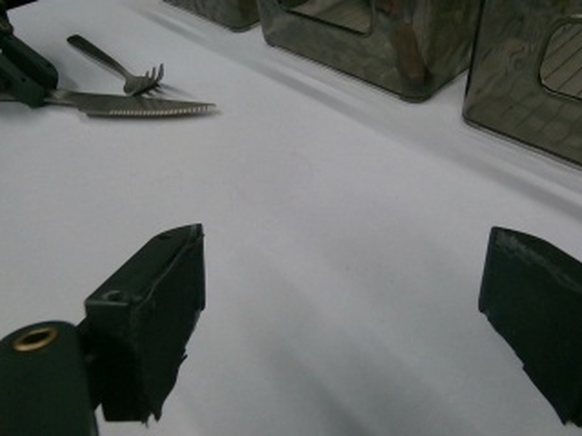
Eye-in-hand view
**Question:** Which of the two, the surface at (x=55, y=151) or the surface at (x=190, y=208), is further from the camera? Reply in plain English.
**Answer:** That would be the surface at (x=55, y=151).

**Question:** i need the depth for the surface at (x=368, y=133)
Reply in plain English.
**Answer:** Looks like 21.2 centimetres.

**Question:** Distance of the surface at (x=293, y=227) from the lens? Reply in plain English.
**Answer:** That's 17.6 centimetres.

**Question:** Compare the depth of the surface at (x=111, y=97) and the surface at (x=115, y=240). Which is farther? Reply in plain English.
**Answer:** The surface at (x=111, y=97) is the farther one.

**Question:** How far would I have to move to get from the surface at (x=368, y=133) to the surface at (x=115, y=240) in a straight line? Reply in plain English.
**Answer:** 13.9 centimetres or so.

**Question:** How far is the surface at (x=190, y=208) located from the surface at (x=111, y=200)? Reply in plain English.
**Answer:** I'd say 4.7 centimetres.

